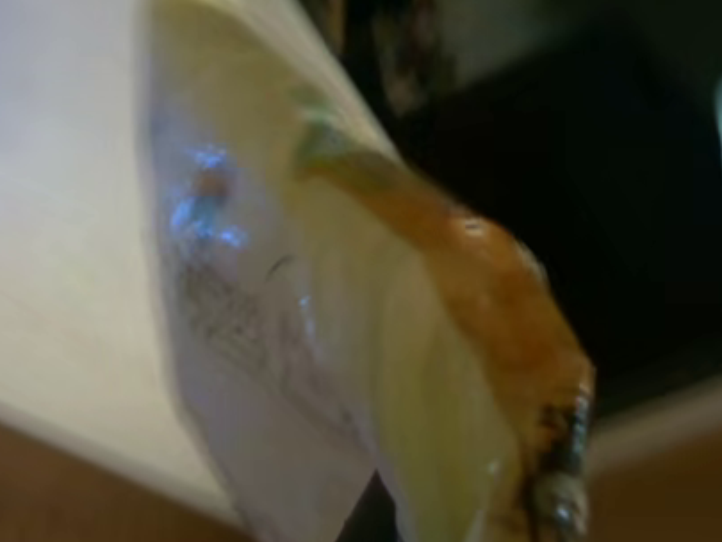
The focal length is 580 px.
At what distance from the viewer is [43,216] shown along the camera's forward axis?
0.373 metres

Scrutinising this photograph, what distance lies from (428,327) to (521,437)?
0.018 m

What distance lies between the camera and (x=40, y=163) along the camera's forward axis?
1.141 ft

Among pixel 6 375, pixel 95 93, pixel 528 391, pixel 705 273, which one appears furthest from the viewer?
pixel 705 273

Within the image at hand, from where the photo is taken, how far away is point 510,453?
0.064 m

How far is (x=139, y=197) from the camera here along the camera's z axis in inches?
14.47

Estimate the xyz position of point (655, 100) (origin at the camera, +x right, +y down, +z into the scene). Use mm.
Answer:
(263, -152, 484)

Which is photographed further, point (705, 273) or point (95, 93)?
point (705, 273)

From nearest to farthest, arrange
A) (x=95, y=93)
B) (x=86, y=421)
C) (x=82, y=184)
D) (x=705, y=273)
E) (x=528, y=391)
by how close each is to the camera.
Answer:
(x=528, y=391) → (x=95, y=93) → (x=82, y=184) → (x=86, y=421) → (x=705, y=273)

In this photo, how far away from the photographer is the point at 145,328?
0.451m

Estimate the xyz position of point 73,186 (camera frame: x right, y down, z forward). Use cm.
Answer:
(-16.7, -5.0, 36.0)

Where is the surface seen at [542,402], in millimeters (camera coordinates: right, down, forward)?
(22, 16, 67)

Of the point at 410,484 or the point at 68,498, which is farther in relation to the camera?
the point at 68,498

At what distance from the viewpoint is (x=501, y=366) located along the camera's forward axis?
0.227 ft

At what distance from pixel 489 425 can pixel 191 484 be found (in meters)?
0.619

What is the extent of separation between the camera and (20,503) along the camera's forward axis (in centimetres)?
51.0

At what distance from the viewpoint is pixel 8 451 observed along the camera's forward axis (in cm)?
51.9

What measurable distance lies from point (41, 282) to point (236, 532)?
43.7 centimetres

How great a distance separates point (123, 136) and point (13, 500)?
0.342 metres

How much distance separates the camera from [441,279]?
77 mm

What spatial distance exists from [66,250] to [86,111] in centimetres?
10.6

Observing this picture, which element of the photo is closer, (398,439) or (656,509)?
(398,439)

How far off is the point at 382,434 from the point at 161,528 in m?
0.628
